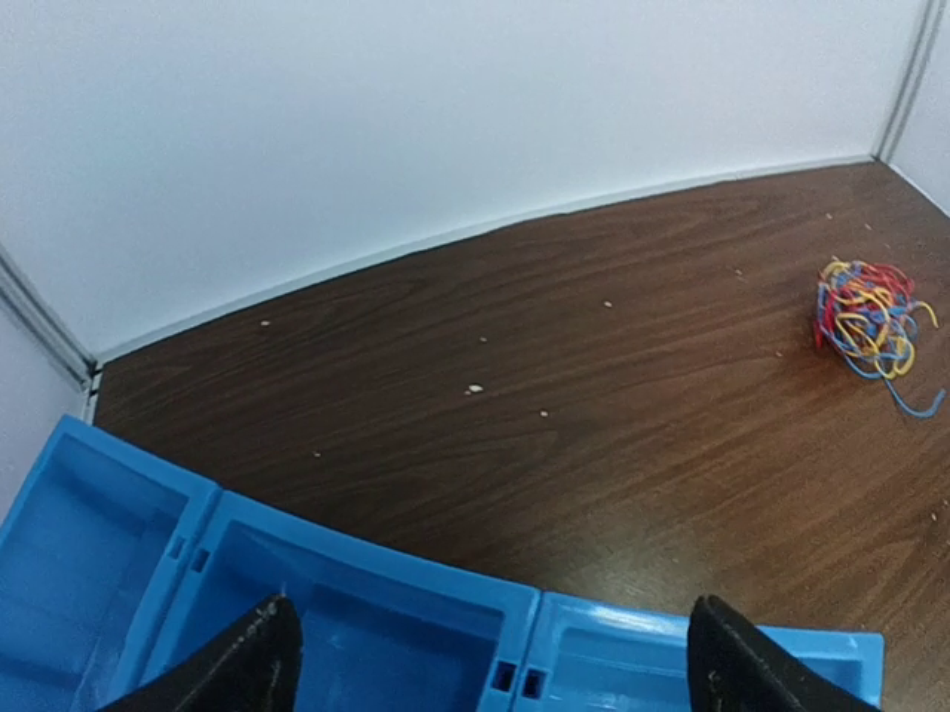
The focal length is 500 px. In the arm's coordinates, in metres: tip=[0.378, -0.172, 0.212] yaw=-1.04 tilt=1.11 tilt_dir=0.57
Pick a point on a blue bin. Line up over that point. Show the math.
Blue bin: pixel (407, 631)
Going straight down, the gripper lands at: (508, 666)
Offset right in the picture ~ -0.064 m
Offset up in the picture ~ 0.031 m
Picture right, in the arm's axes = (cos(yaw), sin(yaw)) = (cos(-1.04), sin(-1.04)) = (0.506, -0.862)
Picture up, in the arm's axes = (-sin(yaw), cos(yaw)) = (0.862, 0.506)
Move = offset right * picture right + offset up * picture up = -0.064 * (0.506, -0.862) + 0.031 * (0.862, 0.506) = (-0.006, 0.071) m
Goal = tip + move = (0.378, -0.172) + (-0.006, 0.071) = (0.372, -0.101) m
Length of the move = sqrt((-0.006)**2 + 0.071**2) = 0.071 m
Lined up before moving (within 0.02 m)? 0.071 >= 0.02, so no
